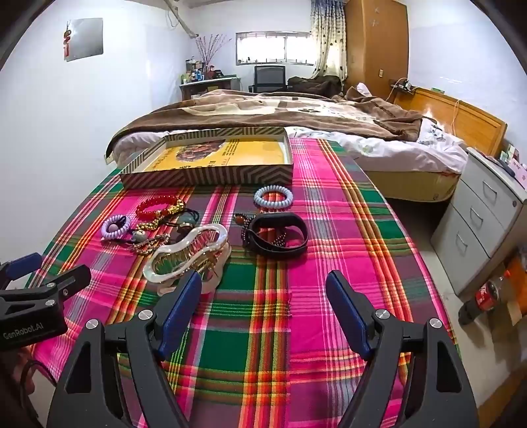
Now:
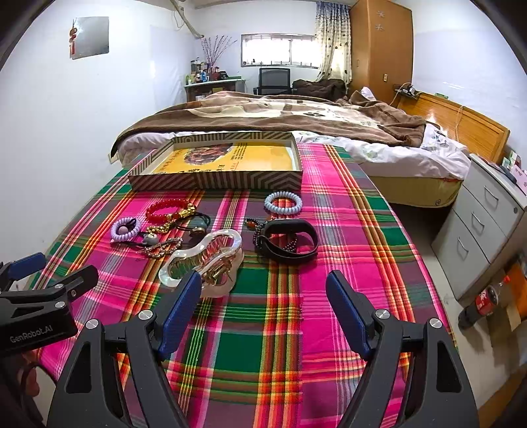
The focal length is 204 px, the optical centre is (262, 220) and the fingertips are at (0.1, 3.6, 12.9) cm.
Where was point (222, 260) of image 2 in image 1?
[207, 255]
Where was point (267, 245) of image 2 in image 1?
[254, 239]
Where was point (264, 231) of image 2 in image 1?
[252, 226]
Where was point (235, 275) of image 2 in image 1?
[221, 270]
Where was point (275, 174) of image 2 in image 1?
[266, 168]
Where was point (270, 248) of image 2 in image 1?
[257, 242]
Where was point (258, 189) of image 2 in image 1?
[248, 183]
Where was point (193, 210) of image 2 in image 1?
[182, 206]
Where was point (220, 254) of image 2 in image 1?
[205, 248]
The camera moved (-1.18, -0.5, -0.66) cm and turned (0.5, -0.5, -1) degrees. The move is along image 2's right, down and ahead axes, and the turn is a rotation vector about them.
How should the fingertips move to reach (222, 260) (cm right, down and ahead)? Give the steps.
In image 1: (207, 255)
Lens distortion: too large to triangulate
Estimated depth ≈ 17.9 cm
Right of the camera = (x - centre x) · depth / focal length = (222 - 262) · 17.9 / 204 = -3.5 cm
Down from the camera = (y - centre y) · depth / focal length = (260 - 220) · 17.9 / 204 = 3.5 cm
From the fingertips = (right, down, depth) - fingertips = (-3.5, 3.5, 17.9) - (0.1, 3.6, 12.9) = (-3.6, -0.1, 5.0) cm
Between the fingers? no
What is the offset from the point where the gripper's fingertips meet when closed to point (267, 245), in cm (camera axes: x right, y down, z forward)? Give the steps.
In image 1: (254, 239)
Lens distortion: small
Without the rotation = (254, 239) rotated by (-0.5, 0.5, 1) degrees = (255, 241)
Disparity in x = 255 - 267 = -12 px
Pixels from centre = 255 - 262 = -7 px
Depth = (focal length · move right - pixels from centre · move ahead) / disparity = (204 · (-1.18) - (-7) · (-0.66)) / (-12) = (-240.72 - 4.62) / (-12) = -245.34 / (-12) = 20.4 cm
Right of the camera = (x - centre x) · depth / focal length = (267 - 262) · 20.4 / 204 = 0.5 cm
Down from the camera = (y - centre y) · depth / focal length = (245 - 220) · 20.4 / 204 = 2.5 cm
From the fingertips = (right, down, depth) - fingertips = (0.5, 2.5, 20.4) - (0.1, 3.6, 12.9) = (0.4, -1.1, 7.5) cm
Between the fingers? no
